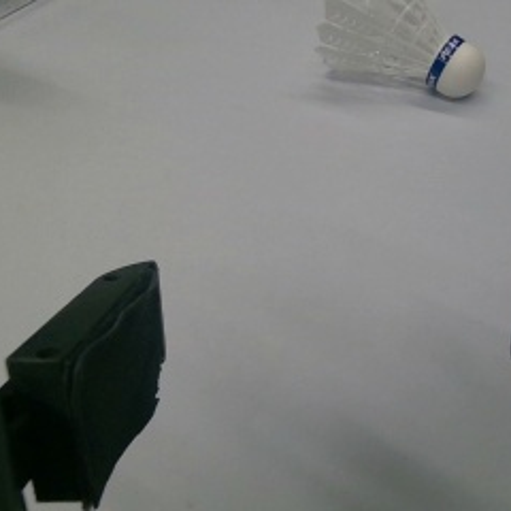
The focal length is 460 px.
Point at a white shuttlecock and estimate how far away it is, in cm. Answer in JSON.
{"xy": [384, 37], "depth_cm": 22.3}
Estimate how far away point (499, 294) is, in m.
0.16
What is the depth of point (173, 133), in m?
0.24
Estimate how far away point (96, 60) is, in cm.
29.8
